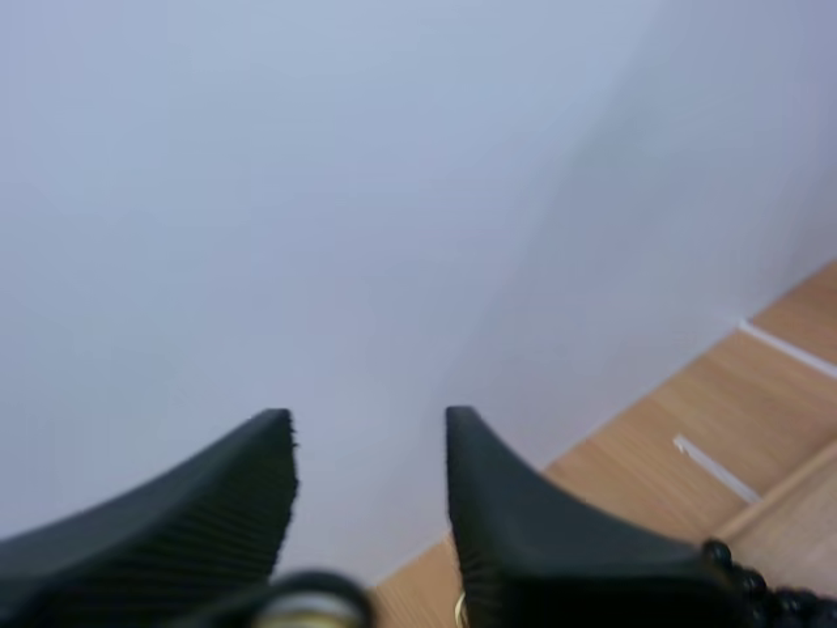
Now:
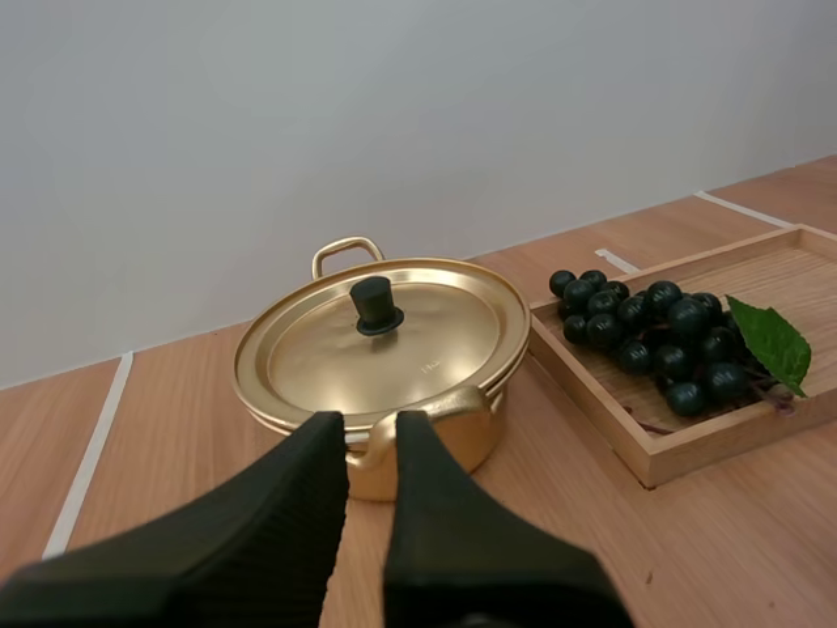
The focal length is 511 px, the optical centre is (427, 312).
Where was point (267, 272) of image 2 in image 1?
[370, 554]
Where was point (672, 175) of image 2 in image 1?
[721, 322]
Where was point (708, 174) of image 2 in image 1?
[751, 306]
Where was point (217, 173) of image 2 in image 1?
[312, 509]
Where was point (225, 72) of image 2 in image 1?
[307, 437]
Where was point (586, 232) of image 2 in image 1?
[652, 405]
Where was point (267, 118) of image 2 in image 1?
[352, 451]
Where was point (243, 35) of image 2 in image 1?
[319, 404]
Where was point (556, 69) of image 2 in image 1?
[613, 295]
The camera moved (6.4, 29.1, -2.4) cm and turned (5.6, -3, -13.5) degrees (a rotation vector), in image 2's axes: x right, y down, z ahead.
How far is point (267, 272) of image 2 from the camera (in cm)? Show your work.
Same point in image 1: (370, 554)
Lens distortion: small
With the camera's turn undone = (370, 554) rotated by (-5.6, 3, 13.5) degrees = (331, 598)
Parallax in y = 598 - 272 = 326 px
Pixels from centre = 598 - 312 = 286 px
Depth = (focal length * move down - pixels from centre * move ahead) / parallax = (511 * 29.1 - 286 * (-2.4)) / 326 = (14870.1 - (-686.4)) / 326 = 15556.5 / 326 = 47.7 cm
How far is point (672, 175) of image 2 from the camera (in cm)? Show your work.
Same point in image 1: (721, 322)
Lens distortion: small
With the camera's turn undone = (721, 322) rotated by (-5.6, 3, 13.5) degrees = (745, 448)
Parallax in y = 448 - 175 = 273 px
Pixels from centre = 448 - 312 = 136 px
Depth = (focal length * move down - pixels from centre * move ahead) / parallax = (511 * 29.1 - 136 * (-2.4)) / 273 = (14870.1 - (-326.4)) / 273 = 15196.5 / 273 = 55.7 cm
